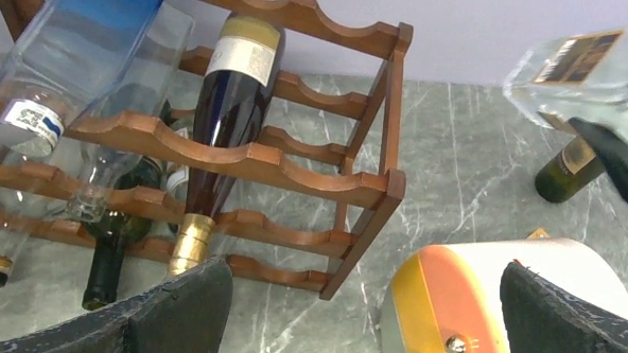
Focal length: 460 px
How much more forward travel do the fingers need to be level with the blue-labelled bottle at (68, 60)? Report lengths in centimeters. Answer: Around 19.4 cm forward.
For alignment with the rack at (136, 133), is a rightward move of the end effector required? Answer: no
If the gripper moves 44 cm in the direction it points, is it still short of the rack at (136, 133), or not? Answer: no
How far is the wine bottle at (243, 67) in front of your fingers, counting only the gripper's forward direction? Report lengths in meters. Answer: Estimated 0.346 m.
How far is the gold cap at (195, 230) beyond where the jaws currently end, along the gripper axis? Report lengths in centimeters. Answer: 17.5 cm.
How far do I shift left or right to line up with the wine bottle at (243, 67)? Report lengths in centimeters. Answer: Around 14.7 cm left.
